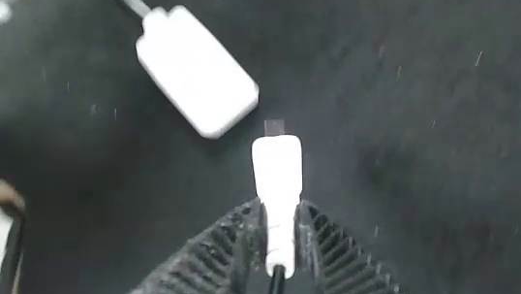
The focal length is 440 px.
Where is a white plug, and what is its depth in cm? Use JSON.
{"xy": [276, 170], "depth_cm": 12.8}
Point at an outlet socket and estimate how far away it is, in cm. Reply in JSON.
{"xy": [198, 71], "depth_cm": 18.8}
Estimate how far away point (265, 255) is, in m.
0.128
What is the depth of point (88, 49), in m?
0.203
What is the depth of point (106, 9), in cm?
20.1
